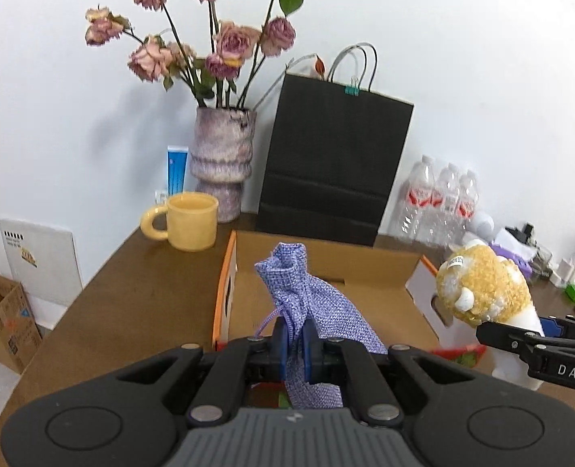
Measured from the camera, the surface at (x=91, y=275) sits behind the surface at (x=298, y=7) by 49.7 cm.
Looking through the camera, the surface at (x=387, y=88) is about 61.1 cm away.
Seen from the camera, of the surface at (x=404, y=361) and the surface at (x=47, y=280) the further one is the surface at (x=47, y=280).
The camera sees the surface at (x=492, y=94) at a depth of 59.1 cm.
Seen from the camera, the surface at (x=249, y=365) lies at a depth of 8.8 cm.
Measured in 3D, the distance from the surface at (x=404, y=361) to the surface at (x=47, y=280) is 121.2 cm.
